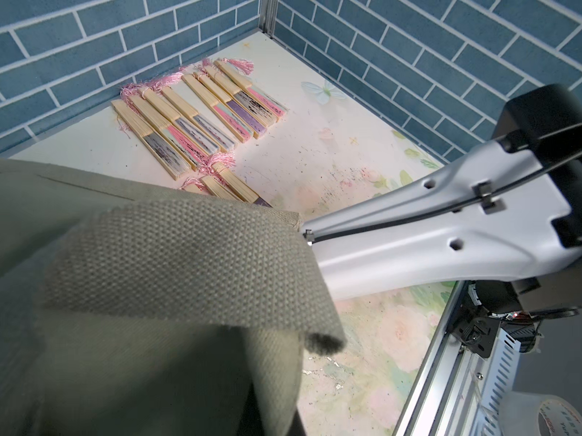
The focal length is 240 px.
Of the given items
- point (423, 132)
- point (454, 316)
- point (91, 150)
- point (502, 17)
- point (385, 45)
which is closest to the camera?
point (91, 150)

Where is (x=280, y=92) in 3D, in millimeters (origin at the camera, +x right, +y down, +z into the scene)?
(-28, -277, 599)

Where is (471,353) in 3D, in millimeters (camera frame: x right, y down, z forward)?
(303, 214, 428)

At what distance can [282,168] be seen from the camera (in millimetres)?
496

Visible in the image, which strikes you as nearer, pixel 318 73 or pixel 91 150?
pixel 91 150

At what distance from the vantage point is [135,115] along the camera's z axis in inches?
17.85

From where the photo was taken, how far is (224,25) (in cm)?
60.9

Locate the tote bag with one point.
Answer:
(118, 264)

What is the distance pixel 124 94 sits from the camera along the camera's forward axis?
1.527 ft

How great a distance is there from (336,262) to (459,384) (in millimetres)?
408

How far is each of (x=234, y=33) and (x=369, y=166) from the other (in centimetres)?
47.3

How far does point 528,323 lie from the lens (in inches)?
17.11

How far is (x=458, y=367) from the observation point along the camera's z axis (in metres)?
0.411

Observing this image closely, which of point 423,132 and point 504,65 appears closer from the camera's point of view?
point 504,65

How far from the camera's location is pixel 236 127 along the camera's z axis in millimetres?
499

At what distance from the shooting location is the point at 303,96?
2.006 ft

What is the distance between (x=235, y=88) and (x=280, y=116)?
118 mm

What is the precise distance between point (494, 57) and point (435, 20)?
0.423 feet
